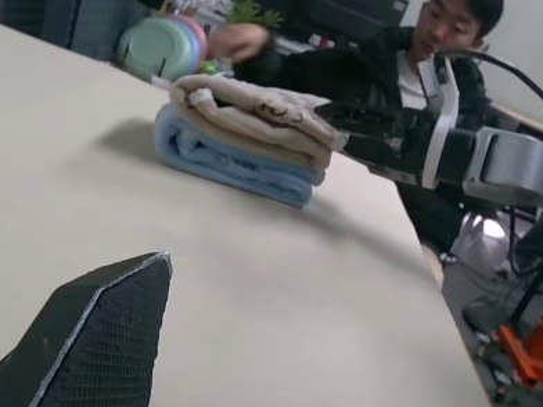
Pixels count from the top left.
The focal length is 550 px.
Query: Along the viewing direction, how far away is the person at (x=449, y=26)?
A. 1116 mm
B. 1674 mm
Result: A
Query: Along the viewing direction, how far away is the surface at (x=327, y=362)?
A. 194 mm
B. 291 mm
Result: B
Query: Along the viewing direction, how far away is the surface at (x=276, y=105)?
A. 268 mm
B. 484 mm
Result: B
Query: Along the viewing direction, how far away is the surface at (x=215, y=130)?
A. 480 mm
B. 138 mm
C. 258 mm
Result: A
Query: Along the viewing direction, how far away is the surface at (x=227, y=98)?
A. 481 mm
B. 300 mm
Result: A
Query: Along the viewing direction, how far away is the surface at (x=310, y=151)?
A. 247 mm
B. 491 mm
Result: B
